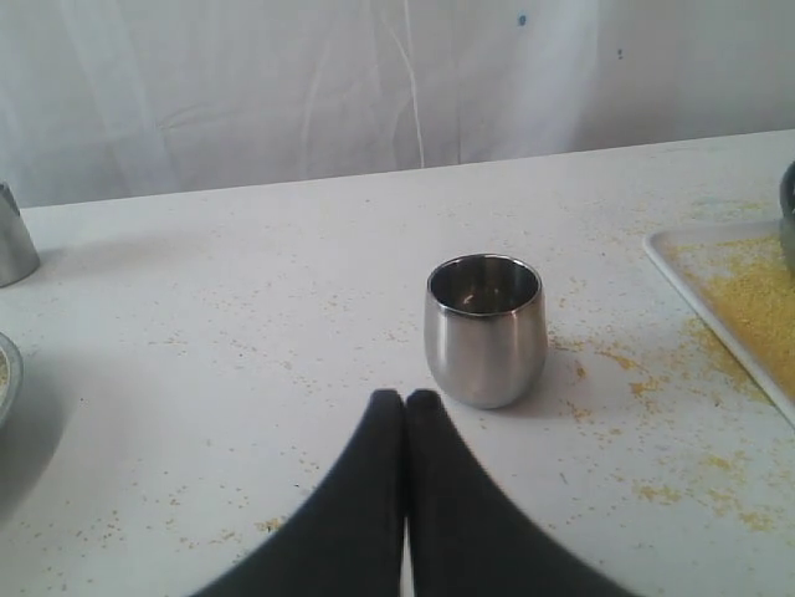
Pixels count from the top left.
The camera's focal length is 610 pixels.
Direction check: does moving the small steel cup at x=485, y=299 to the white tray at x=716, y=233 mean going left or right in the image?
right

Does the small steel cup measure more than 20 cm in width? Return a boolean.
false

